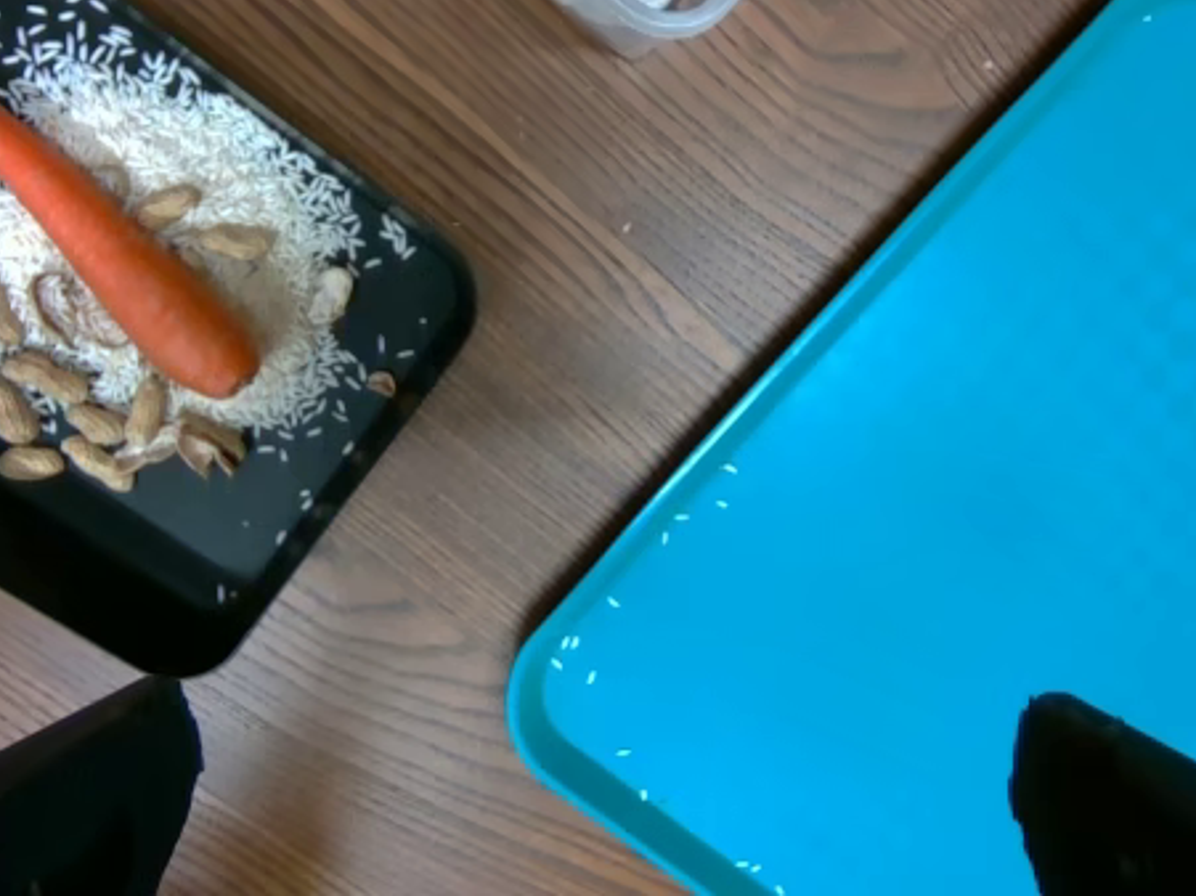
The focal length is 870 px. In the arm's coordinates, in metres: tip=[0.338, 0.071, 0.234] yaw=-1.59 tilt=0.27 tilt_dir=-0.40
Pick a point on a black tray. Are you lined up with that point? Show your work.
Black tray: at (155, 565)
Going straight down, the gripper lands at: (542, 384)
Error right in the image ~ -0.148 m
Error up in the image ~ -0.070 m
Image right, in the arm's axes = (cos(yaw), sin(yaw)) = (cos(-1.59), sin(-1.59)) = (-0.019, -1.000)
Image up, in the arm's axes = (-sin(yaw), cos(yaw)) = (1.000, -0.019)
Move = error right * image right + error up * image up = -0.148 * (-0.019, -1.000) + (-0.070) * (1.000, -0.019) = (-0.067, 0.149) m
Goal = tip + move = (0.338, 0.071) + (-0.067, 0.149) = (0.271, 0.220) m
Distance to move = sqrt((-0.067)**2 + 0.149**2) = 0.163 m
Lined up (within 0.02 m)? 0.163 >= 0.02, so no
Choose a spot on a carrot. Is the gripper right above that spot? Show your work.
Carrot: at (176, 322)
Going straight down, the gripper lands at: (542, 384)
Error right in the image ~ -0.119 m
Error up in the image ~ 0.027 m
Image right, in the arm's axes = (cos(yaw), sin(yaw)) = (cos(-1.59), sin(-1.59)) = (-0.019, -1.000)
Image up, in the arm's axes = (-sin(yaw), cos(yaw)) = (1.000, -0.019)
Move = error right * image right + error up * image up = -0.119 * (-0.019, -1.000) + 0.027 * (1.000, -0.019) = (0.029, 0.118) m
Goal = tip + move = (0.338, 0.071) + (0.029, 0.118) = (0.367, 0.189) m
Distance to move = sqrt(0.029**2 + 0.118**2) = 0.122 m
Lined up (within 0.02 m)? 0.122 >= 0.02, so no
